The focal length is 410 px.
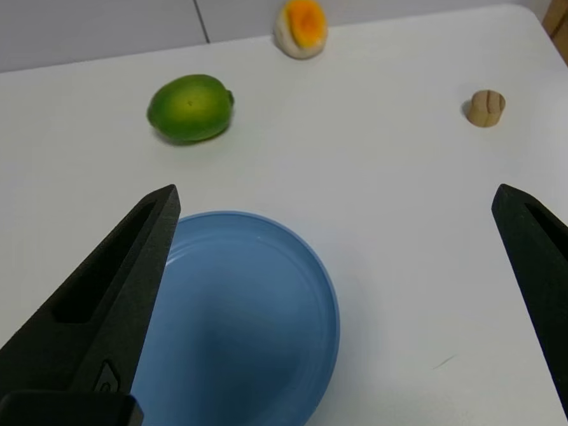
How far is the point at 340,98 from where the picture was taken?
1.471 feet

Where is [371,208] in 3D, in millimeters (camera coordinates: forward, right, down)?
(369, 79, -4)

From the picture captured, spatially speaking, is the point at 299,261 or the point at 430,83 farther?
the point at 430,83

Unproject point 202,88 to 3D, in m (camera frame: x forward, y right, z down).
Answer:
(0.395, -0.077, -0.119)

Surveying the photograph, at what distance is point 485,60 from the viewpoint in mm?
452

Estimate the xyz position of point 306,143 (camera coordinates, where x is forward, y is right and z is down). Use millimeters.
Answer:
(420, 24, -71)

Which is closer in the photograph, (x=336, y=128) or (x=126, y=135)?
(x=336, y=128)

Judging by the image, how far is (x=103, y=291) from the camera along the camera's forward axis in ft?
0.279

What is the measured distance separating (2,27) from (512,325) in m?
0.624

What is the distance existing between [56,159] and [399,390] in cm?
41.3

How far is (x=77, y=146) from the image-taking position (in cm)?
46.3

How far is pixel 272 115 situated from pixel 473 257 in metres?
0.248

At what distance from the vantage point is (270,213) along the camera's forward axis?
381 millimetres

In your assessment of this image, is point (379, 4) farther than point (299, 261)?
Yes

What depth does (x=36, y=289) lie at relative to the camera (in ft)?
1.221

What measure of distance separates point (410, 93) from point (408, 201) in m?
0.139

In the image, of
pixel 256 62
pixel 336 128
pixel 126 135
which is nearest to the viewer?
pixel 336 128

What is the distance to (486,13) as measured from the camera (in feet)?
1.622

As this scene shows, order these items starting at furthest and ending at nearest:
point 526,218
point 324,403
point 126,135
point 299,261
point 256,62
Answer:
point 256,62
point 126,135
point 299,261
point 324,403
point 526,218

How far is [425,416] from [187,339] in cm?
18.2

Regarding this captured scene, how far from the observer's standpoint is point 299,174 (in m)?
0.400

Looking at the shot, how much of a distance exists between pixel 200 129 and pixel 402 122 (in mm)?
204

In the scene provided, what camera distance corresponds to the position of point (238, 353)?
31.2 cm
